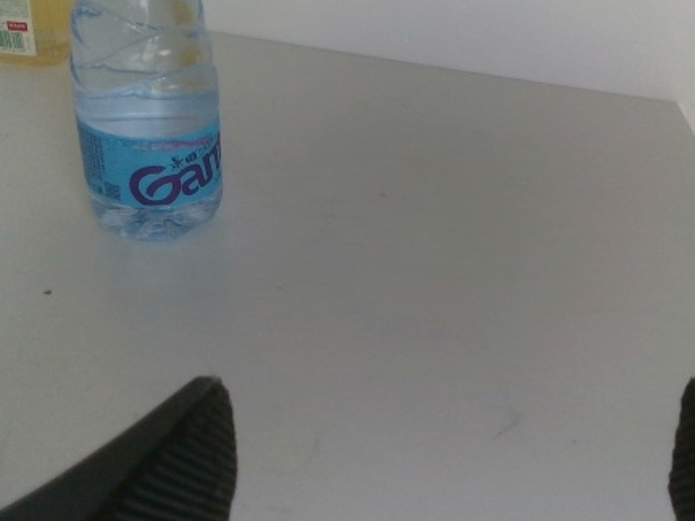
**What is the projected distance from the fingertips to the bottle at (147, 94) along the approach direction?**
0.223 meters

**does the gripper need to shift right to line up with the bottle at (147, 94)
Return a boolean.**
false

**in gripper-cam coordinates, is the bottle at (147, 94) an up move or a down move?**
up

